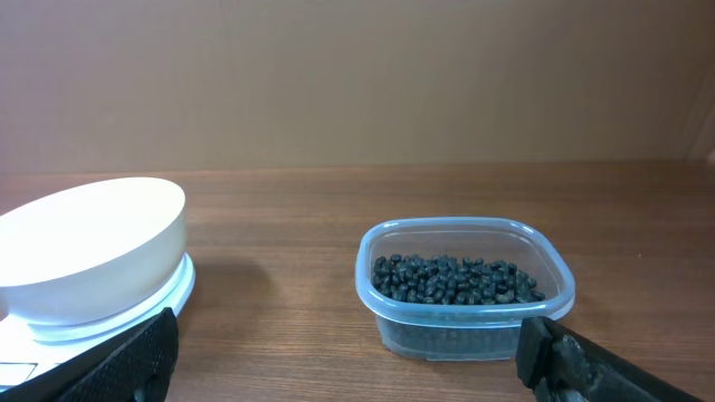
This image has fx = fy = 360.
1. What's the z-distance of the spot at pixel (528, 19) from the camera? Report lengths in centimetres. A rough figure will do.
I'd estimate 51 centimetres.
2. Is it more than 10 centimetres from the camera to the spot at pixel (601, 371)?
nope
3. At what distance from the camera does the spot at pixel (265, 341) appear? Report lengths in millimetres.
Depth: 318 millimetres.
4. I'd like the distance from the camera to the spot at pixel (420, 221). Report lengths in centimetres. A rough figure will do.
The depth is 34 centimetres.
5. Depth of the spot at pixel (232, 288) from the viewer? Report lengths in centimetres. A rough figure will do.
The camera is 38 centimetres from the spot at pixel (232, 288).
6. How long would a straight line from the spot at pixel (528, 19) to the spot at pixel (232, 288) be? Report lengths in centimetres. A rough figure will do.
They're about 53 centimetres apart.
